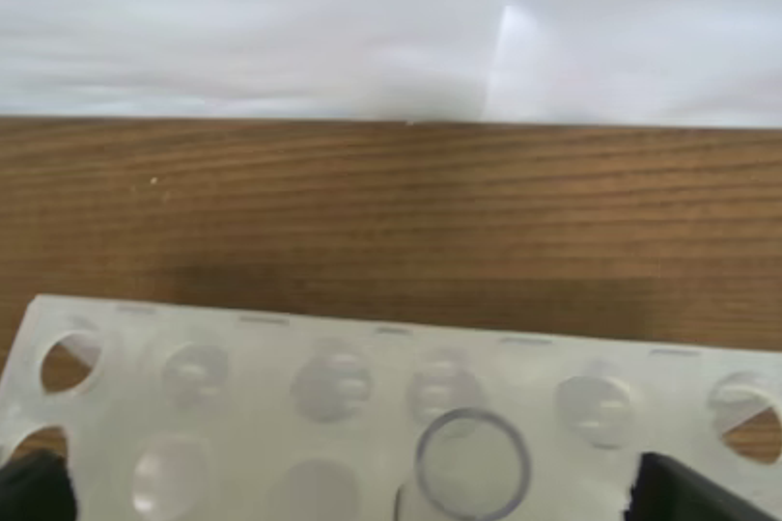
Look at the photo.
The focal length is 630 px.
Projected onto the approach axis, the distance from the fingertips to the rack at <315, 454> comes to three centimetres.
